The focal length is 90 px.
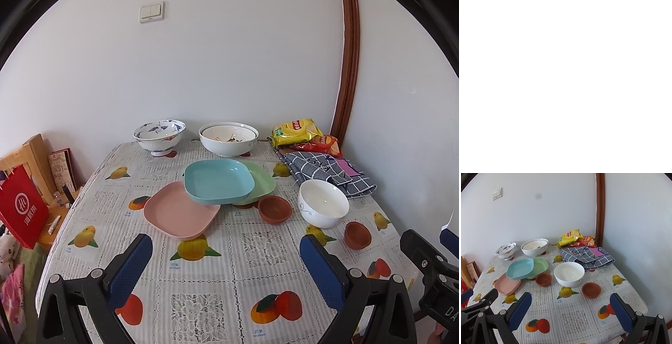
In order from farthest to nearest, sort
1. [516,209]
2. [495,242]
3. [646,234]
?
[495,242], [516,209], [646,234]

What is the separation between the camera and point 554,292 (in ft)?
1.129

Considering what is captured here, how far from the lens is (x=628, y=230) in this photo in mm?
449

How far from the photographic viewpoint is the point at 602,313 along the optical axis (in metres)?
0.251

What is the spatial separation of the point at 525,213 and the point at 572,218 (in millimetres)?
367

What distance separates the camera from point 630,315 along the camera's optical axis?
5.5 cm

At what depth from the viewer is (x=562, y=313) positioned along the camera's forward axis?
0.264 metres

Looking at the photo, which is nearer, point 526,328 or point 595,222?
point 526,328

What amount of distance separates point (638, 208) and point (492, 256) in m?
1.153

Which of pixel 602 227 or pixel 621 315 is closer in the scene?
pixel 621 315

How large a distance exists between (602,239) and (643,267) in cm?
45.3

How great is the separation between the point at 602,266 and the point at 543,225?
519 millimetres

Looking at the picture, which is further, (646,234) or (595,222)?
(595,222)

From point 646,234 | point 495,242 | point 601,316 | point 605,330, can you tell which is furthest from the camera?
point 495,242

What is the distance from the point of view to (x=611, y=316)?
237mm

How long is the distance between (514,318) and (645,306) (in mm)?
432

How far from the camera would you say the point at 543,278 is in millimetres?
393

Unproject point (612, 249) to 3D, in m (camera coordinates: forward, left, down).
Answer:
(0.647, -0.355, -0.074)

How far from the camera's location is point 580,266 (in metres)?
0.387

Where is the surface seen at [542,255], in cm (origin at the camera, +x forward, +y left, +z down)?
(60.1, 15.8, -2.5)

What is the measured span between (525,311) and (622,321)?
104mm

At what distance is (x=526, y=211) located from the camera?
0.581 metres

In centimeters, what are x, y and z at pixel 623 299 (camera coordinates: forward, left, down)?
(28.3, -22.5, 15.6)
